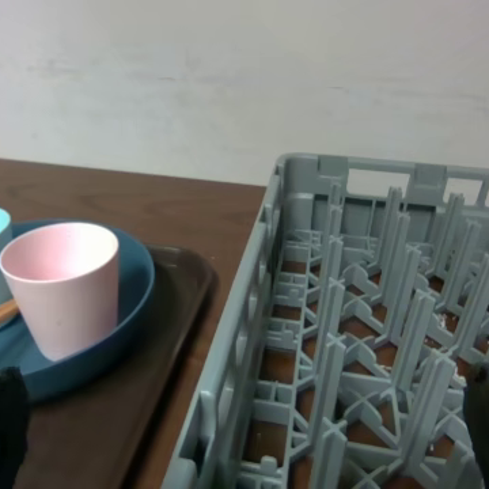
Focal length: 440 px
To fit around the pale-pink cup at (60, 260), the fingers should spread 6.9 centimeters.
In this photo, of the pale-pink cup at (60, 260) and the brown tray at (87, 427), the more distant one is the pale-pink cup.
